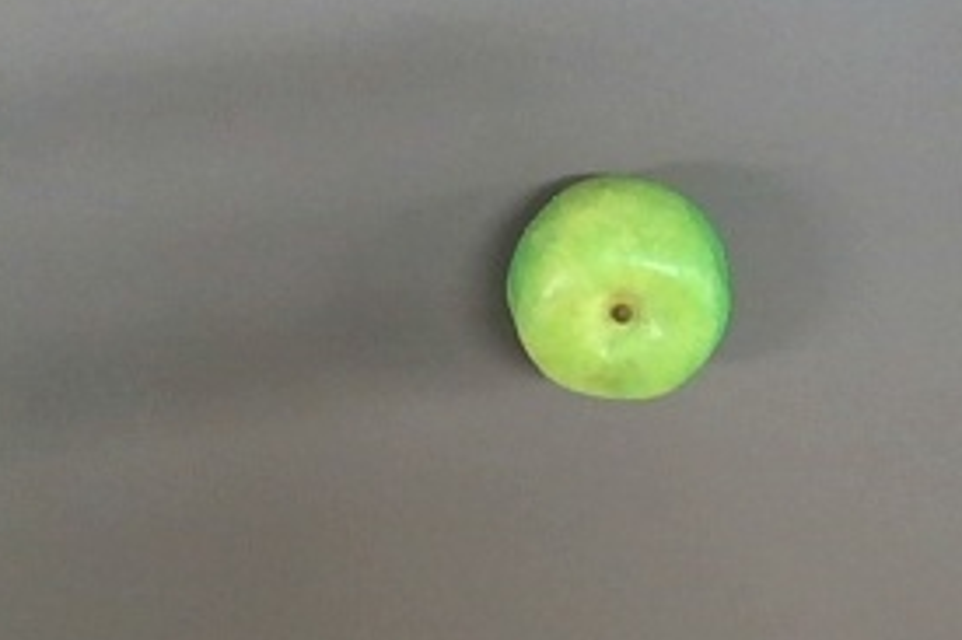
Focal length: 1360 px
Q1. Set the gripper width for the apple: how wide is it? No need to be exact.
A1. about 79 mm

Q2. Depth of the apple from the viewer? No need to be exact.
A2. about 476 mm

